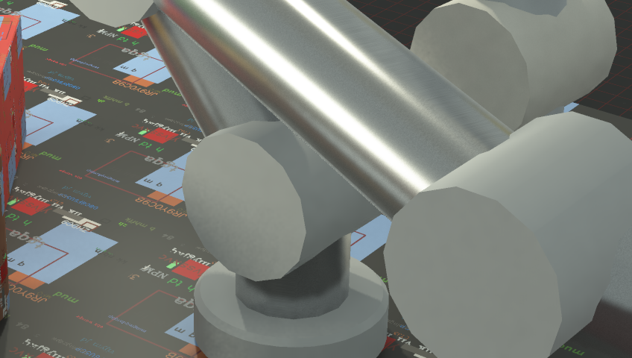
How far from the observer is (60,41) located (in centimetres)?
159.6

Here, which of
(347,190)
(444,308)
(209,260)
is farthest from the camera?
(209,260)

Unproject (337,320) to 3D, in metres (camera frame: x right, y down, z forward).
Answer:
(0.014, 0.089, 1.129)

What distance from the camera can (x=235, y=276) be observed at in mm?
1173

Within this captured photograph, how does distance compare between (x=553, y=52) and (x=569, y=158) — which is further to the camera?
(x=553, y=52)

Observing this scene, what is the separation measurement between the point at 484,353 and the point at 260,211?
278 mm

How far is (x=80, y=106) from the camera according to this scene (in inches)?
58.19

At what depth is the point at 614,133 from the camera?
2.836 ft

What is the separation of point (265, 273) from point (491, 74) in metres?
0.189

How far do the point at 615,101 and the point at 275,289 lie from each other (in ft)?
6.584

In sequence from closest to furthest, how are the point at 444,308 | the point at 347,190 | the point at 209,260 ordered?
the point at 444,308 → the point at 347,190 → the point at 209,260

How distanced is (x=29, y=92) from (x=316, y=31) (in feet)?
1.960

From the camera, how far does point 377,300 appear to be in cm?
115.1

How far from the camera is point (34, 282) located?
48.29 inches

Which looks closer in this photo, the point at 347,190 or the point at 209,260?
the point at 347,190

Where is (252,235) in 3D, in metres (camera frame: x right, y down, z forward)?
(-0.039, 0.034, 1.090)

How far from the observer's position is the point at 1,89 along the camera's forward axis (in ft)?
4.217

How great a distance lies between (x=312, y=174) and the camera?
1.068 meters

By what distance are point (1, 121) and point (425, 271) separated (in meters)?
0.537

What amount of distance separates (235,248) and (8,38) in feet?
1.086

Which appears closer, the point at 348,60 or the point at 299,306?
the point at 348,60

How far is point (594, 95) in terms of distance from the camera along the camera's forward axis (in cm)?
306.4

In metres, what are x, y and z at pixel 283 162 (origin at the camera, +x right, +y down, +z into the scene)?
(-0.019, -0.010, 1.057)
